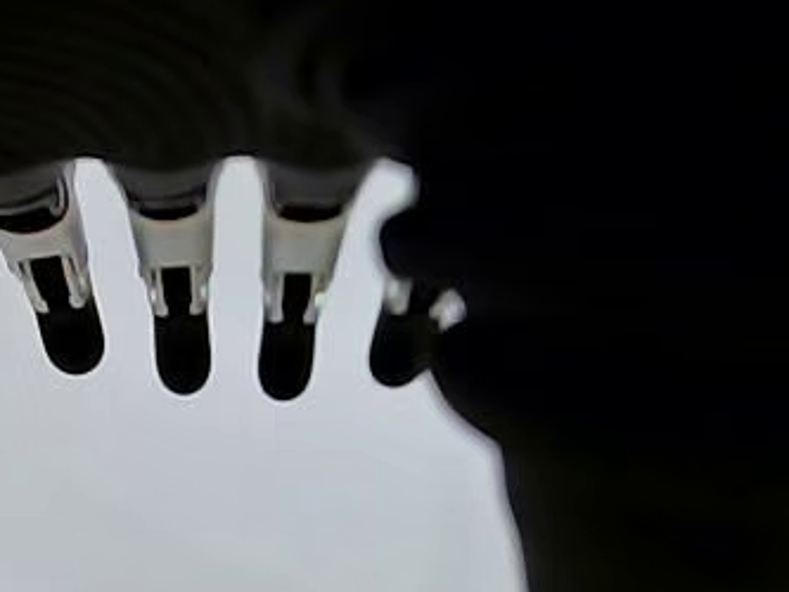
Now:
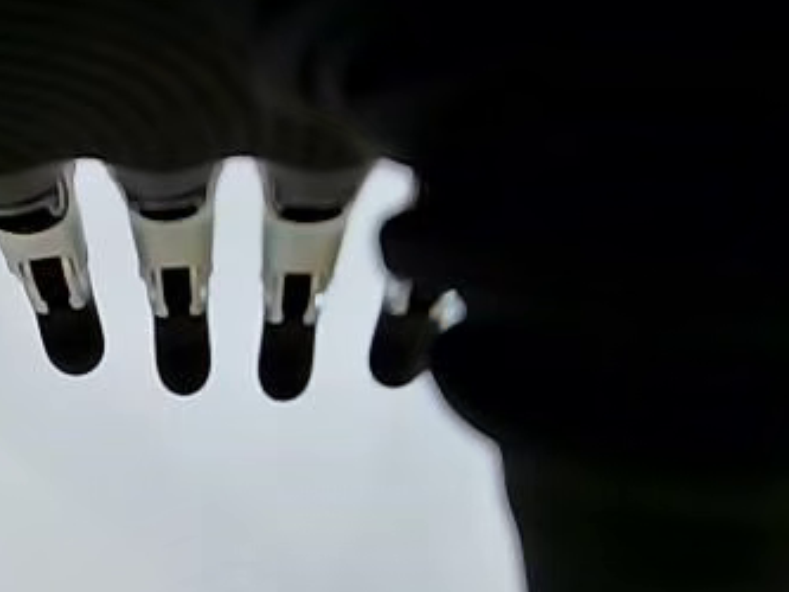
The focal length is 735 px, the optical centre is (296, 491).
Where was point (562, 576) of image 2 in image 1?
on the gripper
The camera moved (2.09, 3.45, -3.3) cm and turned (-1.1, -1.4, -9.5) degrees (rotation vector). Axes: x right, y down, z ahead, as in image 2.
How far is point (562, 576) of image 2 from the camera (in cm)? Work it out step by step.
Same point in image 1: it moves with the camera, so can't triangulate
Depth by eye ≈ 6.8 cm
